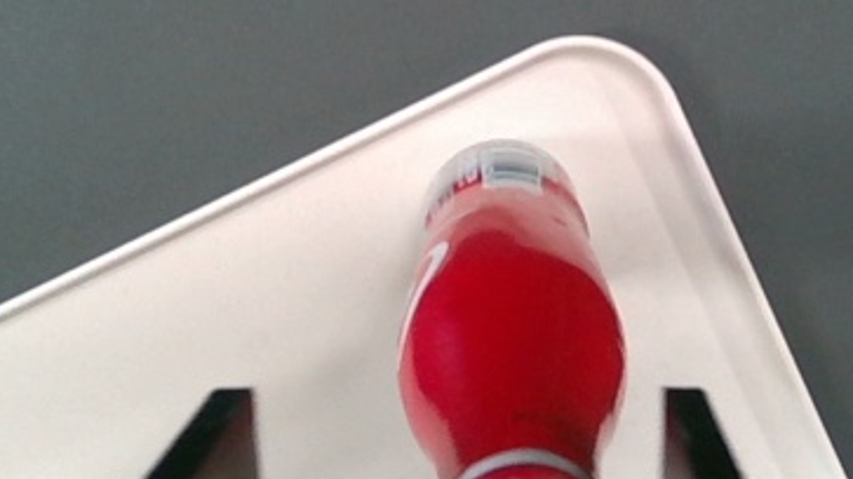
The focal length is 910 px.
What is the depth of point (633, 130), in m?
0.307
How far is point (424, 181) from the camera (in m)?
0.307
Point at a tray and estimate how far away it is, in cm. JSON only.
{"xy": [52, 397], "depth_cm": 31.5}
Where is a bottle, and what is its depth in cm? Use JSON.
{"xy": [511, 346], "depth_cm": 16.7}
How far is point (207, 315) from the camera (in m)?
0.312
